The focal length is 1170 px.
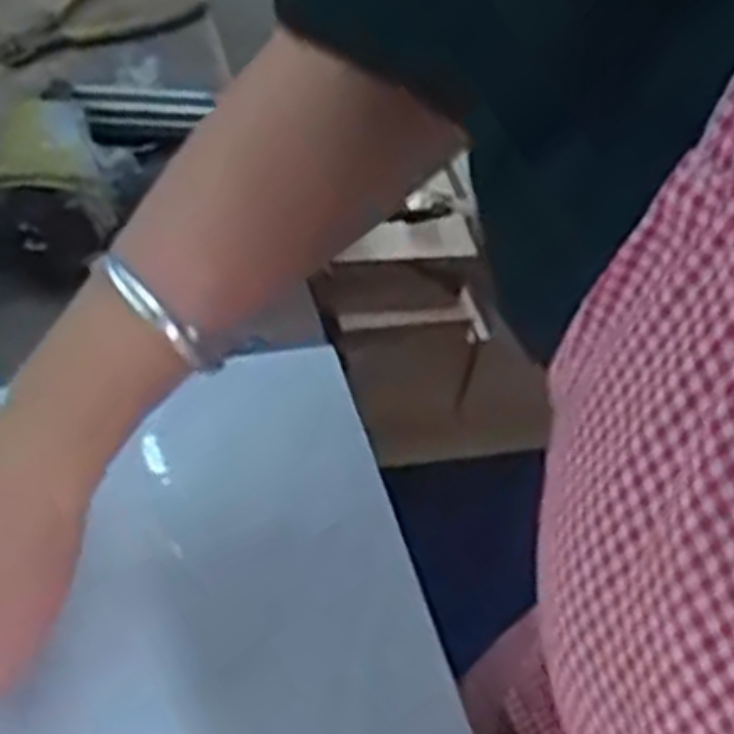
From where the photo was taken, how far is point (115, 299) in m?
0.425

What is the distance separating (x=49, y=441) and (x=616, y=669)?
9.67 inches

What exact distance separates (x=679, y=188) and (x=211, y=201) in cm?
21.7

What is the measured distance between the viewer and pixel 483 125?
28.0 centimetres

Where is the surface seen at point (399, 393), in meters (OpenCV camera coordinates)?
(0.023, 0.020, 0.874)

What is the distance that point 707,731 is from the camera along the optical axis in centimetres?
20.8

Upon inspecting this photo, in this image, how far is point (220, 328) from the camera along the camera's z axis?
1.414ft

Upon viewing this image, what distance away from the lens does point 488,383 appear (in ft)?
2.946

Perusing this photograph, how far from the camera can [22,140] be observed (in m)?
0.611

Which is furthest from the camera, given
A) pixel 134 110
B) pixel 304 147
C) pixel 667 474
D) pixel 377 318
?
pixel 377 318

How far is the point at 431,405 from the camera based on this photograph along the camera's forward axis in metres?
0.892

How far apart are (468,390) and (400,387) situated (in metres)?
0.058

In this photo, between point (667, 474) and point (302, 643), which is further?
point (302, 643)

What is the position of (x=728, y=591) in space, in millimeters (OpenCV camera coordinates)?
(61, 38, 207)

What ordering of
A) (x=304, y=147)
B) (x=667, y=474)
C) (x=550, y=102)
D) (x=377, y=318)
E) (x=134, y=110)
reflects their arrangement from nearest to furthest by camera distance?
(x=667, y=474)
(x=550, y=102)
(x=304, y=147)
(x=134, y=110)
(x=377, y=318)

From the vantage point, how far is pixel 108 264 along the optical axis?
1.378 feet

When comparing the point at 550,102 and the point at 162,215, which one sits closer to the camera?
the point at 550,102

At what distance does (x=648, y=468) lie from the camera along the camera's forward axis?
0.761 feet

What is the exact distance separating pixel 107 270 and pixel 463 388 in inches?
19.86

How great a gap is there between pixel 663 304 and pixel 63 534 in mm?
262

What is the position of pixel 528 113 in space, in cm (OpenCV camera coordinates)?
(3.6, -5.7, 26.6)

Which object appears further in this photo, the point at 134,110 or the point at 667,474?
the point at 134,110

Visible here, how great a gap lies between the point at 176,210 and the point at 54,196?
7.47 inches
